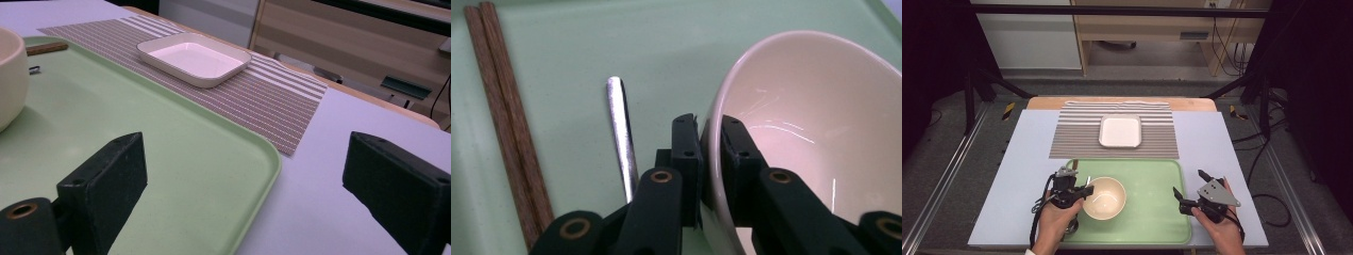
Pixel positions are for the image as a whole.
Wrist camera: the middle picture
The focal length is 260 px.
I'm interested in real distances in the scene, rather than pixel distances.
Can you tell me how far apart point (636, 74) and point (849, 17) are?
23.5 centimetres

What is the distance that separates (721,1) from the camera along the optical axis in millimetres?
204

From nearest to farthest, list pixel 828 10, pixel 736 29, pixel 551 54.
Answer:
1. pixel 551 54
2. pixel 736 29
3. pixel 828 10

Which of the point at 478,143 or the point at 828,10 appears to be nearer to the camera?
the point at 478,143

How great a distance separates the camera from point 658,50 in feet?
0.550

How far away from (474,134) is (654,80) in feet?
0.308

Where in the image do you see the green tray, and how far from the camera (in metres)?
(604, 32), 0.161 metres

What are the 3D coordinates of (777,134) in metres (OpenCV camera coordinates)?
(0.060, 0.004, 0.153)

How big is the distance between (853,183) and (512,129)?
0.181 meters

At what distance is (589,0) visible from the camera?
165 millimetres

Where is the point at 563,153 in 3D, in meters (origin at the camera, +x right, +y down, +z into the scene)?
(-0.055, 0.013, 0.127)

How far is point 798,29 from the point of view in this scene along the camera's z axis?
0.221 metres

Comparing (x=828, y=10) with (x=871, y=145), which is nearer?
(x=871, y=145)

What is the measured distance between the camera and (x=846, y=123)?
138 mm

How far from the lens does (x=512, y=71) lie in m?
0.132

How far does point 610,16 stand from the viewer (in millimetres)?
167

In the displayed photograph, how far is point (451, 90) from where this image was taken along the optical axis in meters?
0.122

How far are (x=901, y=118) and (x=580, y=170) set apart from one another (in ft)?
0.500

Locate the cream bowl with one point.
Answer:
(832, 134)
